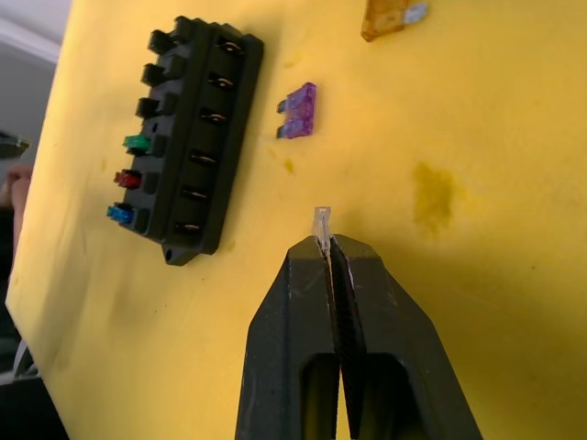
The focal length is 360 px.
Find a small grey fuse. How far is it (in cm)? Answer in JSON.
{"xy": [321, 224], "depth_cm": 10.6}
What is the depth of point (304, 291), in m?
0.07
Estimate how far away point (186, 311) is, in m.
0.16
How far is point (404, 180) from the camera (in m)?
0.10
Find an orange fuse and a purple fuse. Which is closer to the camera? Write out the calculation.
Orange fuse: pixel (391, 19), depth ≈ 10.7 cm
Purple fuse: pixel (299, 111), depth ≈ 12.9 cm
Comparison: 10.7 < 12.9
Answer: orange fuse
